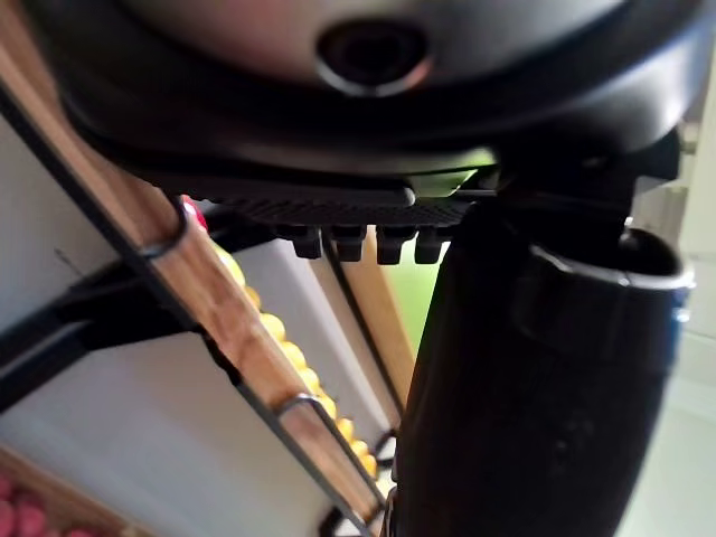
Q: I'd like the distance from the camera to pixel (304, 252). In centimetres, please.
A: Somewhere near 12.7 centimetres.
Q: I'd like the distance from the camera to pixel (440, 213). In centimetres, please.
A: Somewhere near 7.7 centimetres.
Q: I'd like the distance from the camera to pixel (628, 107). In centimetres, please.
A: Somewhere near 4.1 centimetres.
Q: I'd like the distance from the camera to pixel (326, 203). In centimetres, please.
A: Somewhere near 6.5 centimetres.
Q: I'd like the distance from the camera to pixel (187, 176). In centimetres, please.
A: Somewhere near 5.3 centimetres.
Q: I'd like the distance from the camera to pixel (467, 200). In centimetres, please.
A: Somewhere near 7.0 centimetres.
